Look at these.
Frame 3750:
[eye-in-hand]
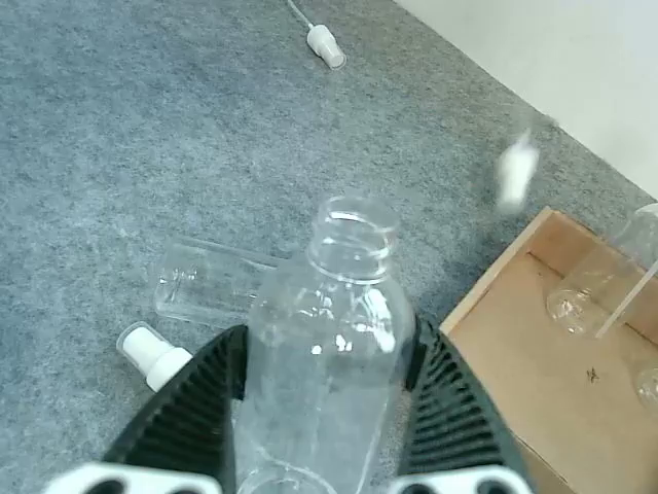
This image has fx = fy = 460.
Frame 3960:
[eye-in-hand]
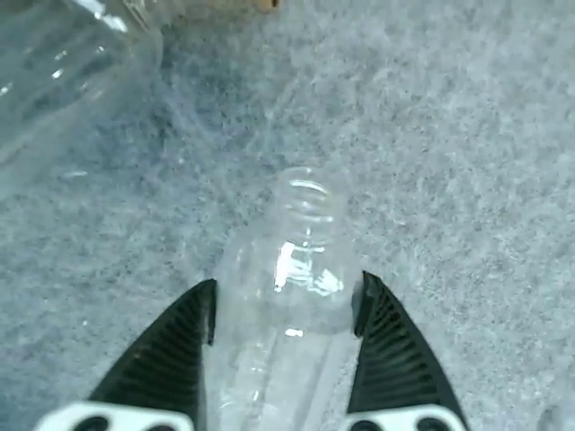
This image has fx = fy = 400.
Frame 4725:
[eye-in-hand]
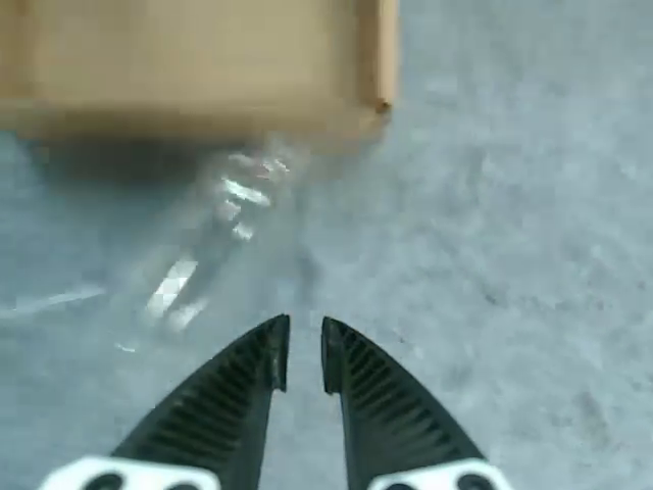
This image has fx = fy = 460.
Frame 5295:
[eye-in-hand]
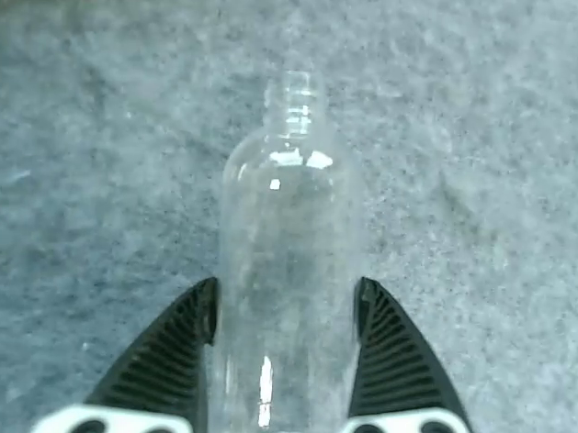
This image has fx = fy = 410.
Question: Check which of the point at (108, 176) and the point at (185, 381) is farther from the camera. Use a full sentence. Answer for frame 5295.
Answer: Between the point at (108, 176) and the point at (185, 381), the object deeper in the scene is the point at (108, 176).

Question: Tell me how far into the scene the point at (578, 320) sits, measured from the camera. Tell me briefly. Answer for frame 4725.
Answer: The camera is separated from the point at (578, 320) by 19.5cm.

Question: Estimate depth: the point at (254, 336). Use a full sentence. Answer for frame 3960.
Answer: The distance between the lens and the point at (254, 336) is 15.5cm.

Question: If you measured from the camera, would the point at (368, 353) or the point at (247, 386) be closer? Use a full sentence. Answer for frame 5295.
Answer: Comparing the point at (368, 353) and the point at (247, 386), the smaller distance from the camera belongs to the point at (368, 353).

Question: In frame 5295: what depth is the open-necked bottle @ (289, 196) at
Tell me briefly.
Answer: The open-necked bottle @ (289, 196) lies at roughly 13.3cm from the camera.

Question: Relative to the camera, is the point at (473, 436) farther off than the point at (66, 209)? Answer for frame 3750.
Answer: nope

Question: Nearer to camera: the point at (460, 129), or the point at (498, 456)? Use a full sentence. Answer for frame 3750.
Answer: Between the point at (460, 129) and the point at (498, 456), the one that comes first in depth is the point at (498, 456).

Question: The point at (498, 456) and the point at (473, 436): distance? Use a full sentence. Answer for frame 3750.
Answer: From the point at (498, 456) to the point at (473, 436) it is 0.7cm.

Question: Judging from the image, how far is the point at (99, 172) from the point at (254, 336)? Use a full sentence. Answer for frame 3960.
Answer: The segment joining the point at (99, 172) and the point at (254, 336) has a length of 8.5cm.

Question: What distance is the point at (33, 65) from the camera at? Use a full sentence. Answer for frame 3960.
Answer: The distance between the camera and the point at (33, 65) comes out to 14.4cm.

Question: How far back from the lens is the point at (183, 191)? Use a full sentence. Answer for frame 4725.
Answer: In camera coordinates, the point at (183, 191) has a depth of 19.5cm.

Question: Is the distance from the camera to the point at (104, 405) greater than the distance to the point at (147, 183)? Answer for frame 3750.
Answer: nope

